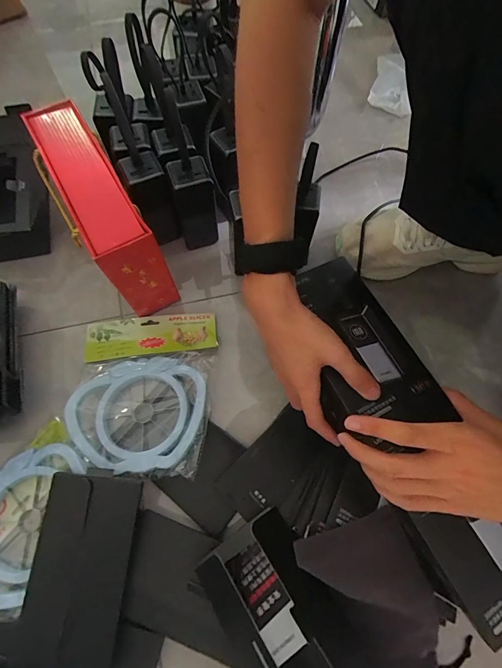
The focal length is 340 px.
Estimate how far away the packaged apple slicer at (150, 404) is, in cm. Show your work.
Endpoints: (140, 318), (140, 475)
Real span ≈ 20.0 cm
Apparent span = 475 − 318 = 157 px
Depth = focal length × real span ÷ apparent span = 340 × 20.0 ÷ 157 = 43.3 cm
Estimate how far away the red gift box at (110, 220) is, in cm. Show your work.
Endpoints: (42, 108), (159, 311)
Real span ≈ 31.8 cm
Apparent span = √((159 − 42)² + (311 − 108)²) = 234 px
Depth = focal length × real span ÷ apparent span = 340 × 31.8 ÷ 234 = 46.2 cm
